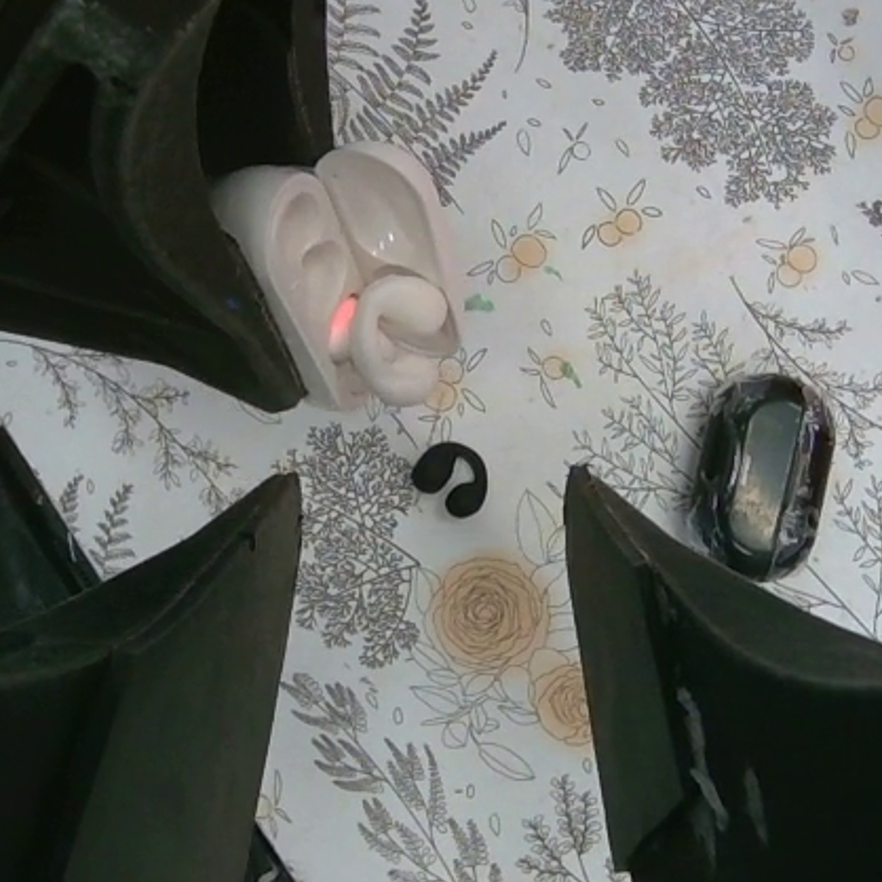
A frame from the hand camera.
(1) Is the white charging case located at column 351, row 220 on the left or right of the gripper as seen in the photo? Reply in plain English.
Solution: To grasp the white charging case located at column 351, row 220, the jaws have to slide left.
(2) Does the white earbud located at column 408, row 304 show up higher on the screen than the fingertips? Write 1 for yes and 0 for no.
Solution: 1.
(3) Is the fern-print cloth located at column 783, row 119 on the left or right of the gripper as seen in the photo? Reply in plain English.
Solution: To grasp the fern-print cloth located at column 783, row 119, the jaws have to slide right.
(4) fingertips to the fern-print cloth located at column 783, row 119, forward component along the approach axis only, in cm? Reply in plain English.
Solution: Ignoring sideways offset, the fern-print cloth located at column 783, row 119 is ahead of the fingertips along the approach axis by 18.1 cm.
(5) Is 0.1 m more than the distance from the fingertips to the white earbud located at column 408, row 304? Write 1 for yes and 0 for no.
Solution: 1
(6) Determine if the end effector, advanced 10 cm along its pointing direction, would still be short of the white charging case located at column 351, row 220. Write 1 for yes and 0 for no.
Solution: 0
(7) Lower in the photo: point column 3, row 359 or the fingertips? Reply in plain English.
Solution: The fingertips are lower in the photo.
